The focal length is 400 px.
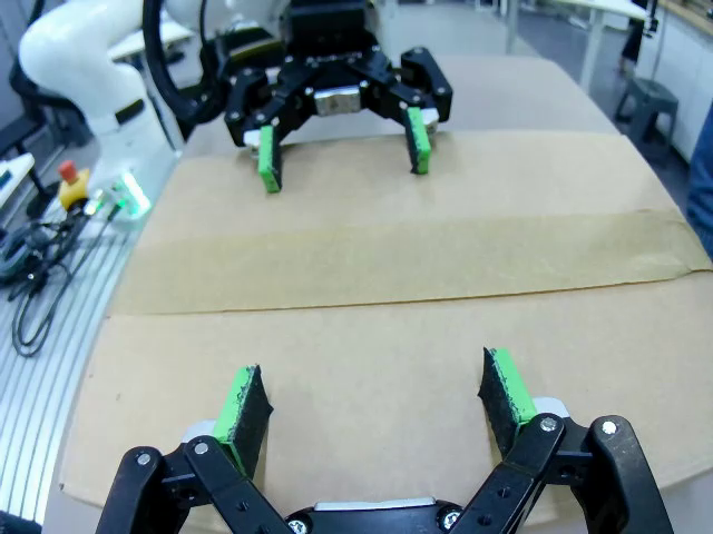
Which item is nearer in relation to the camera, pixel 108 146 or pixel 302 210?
pixel 302 210

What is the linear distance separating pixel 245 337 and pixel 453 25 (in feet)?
11.511

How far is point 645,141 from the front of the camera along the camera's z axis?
1.683 meters

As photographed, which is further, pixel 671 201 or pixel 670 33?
pixel 670 33

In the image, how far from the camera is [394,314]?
0.587ft

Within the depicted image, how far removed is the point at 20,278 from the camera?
551 millimetres

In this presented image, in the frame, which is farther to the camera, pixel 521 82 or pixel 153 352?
pixel 521 82

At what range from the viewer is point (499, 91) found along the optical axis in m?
0.534

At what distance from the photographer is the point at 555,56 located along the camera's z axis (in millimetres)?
2583

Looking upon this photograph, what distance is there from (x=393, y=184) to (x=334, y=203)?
0.038 metres

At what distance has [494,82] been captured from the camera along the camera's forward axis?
0.555 meters

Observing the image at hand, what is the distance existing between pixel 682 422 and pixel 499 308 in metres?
0.101

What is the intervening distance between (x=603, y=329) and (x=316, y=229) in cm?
15.5

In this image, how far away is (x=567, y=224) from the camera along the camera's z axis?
0.206 m

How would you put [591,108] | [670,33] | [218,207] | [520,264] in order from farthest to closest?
1. [670,33]
2. [591,108]
3. [218,207]
4. [520,264]

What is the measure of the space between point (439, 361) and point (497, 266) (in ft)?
0.199

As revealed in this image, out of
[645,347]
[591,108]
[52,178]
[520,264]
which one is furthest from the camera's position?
[52,178]

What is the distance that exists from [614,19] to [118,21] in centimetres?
499.5

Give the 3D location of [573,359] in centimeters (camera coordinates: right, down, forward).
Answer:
(9.2, 3.5, 15.4)

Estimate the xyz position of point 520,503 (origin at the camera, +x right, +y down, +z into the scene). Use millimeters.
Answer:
(36, 49, 74)

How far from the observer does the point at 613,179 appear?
0.751ft

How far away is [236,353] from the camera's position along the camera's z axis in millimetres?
173

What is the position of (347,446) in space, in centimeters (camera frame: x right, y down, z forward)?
(-0.4, 6.3, 14.2)
